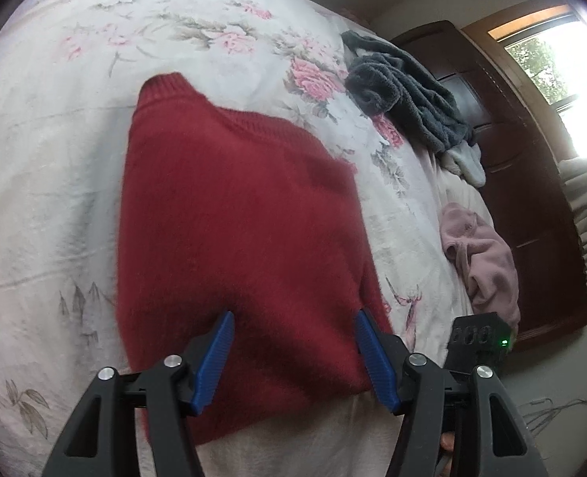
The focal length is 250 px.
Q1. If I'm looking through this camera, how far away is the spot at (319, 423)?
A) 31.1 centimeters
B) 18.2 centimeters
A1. B) 18.2 centimeters

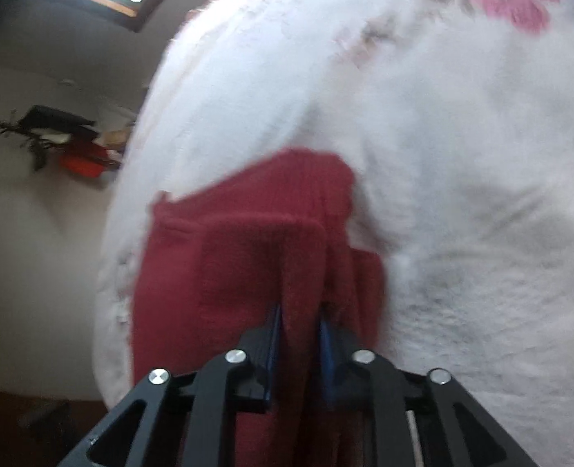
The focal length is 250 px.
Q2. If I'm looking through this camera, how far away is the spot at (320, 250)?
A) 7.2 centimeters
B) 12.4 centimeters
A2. B) 12.4 centimeters

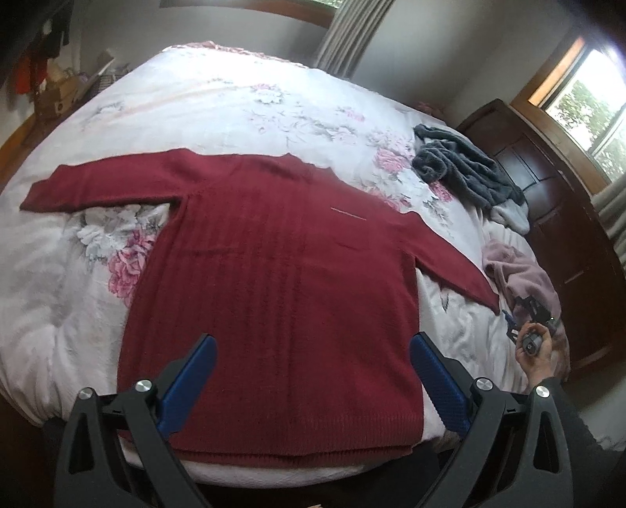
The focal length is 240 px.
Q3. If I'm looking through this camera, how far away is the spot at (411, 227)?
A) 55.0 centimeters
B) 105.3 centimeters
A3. A) 55.0 centimeters

